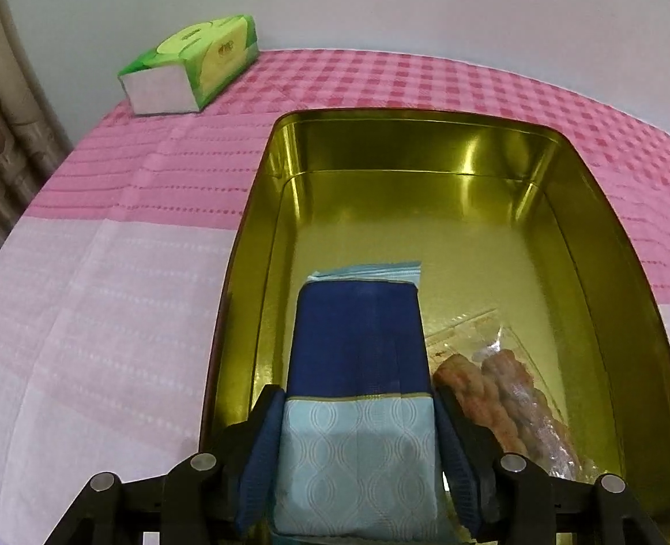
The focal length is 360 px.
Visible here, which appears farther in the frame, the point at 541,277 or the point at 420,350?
the point at 541,277

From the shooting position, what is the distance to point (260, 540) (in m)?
0.11

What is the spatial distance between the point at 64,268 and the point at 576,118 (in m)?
0.47

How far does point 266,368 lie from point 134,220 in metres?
0.15

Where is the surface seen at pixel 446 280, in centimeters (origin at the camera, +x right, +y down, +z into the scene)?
(5.7, 0.4, 17.5)

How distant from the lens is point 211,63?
287mm

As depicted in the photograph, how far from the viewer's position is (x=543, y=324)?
6.18 inches

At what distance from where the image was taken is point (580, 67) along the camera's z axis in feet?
0.94

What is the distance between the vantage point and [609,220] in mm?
136

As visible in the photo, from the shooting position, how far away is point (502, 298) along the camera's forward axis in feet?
0.55

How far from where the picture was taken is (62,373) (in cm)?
15.7

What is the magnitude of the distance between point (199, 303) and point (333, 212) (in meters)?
0.09

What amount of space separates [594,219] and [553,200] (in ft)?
0.15

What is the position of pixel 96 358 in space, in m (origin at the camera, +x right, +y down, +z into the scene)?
(-0.136, 0.045, 0.162)

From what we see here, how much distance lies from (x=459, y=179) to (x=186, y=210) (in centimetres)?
18.0

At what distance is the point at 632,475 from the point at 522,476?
0.351 feet

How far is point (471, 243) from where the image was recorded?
0.615 feet

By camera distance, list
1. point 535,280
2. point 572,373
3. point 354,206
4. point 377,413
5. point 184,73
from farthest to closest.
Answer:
point 184,73, point 354,206, point 535,280, point 572,373, point 377,413

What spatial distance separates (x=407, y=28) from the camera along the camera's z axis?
0.33 metres

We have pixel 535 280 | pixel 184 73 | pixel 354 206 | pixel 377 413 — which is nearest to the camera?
pixel 377 413

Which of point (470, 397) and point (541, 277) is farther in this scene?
point (541, 277)

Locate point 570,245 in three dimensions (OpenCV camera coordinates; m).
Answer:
(0.140, -0.019, 0.178)
